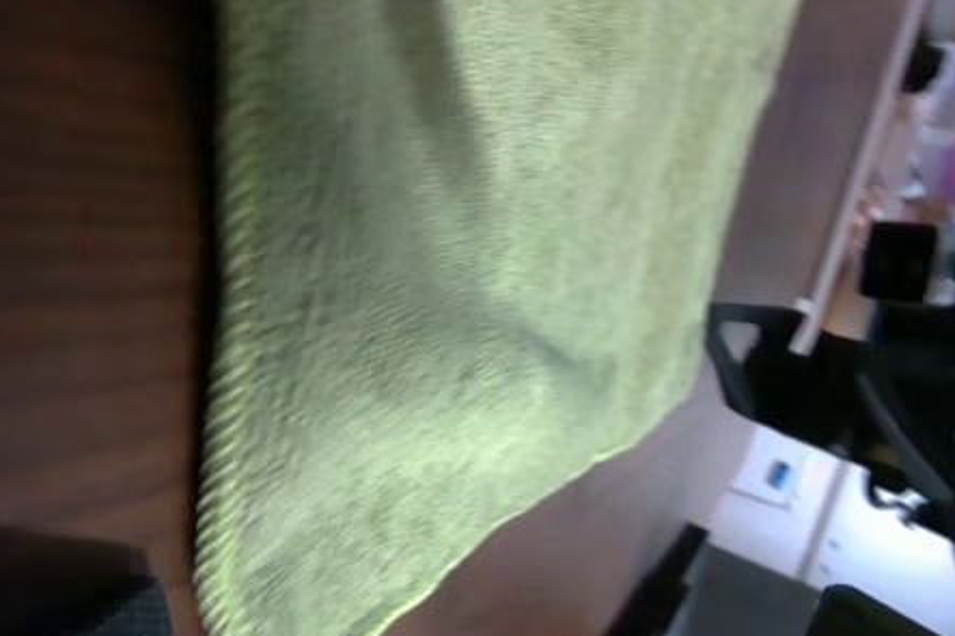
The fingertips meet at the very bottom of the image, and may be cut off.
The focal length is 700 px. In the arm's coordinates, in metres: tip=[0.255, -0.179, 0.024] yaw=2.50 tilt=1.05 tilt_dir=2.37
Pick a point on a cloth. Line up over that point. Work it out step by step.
Cloth: pixel (486, 128)
Spot straight below the gripper: (278, 517)
Offset right in the picture ≈ 0.060 m
Offset up in the picture ≈ 0.048 m
Picture right, in the arm's axes = (cos(yaw), sin(yaw)) = (cos(2.50), sin(2.50)) = (-0.801, 0.598)
Picture up, in the arm's axes = (-sin(yaw), cos(yaw)) = (-0.598, -0.801)
Move = offset right × picture right + offset up × picture up = 0.060 × (-0.801, 0.598) + 0.048 × (-0.598, -0.801) = (-0.077, -0.003) m
Goal = tip + move = (0.255, -0.179) + (-0.077, -0.003) = (0.178, -0.182) m
Length of the move = √((-0.077)² + (-0.003)²) = 0.077 m
Lined up to begin with (within 0.02 m)? 0.077 ≥ 0.02, so no
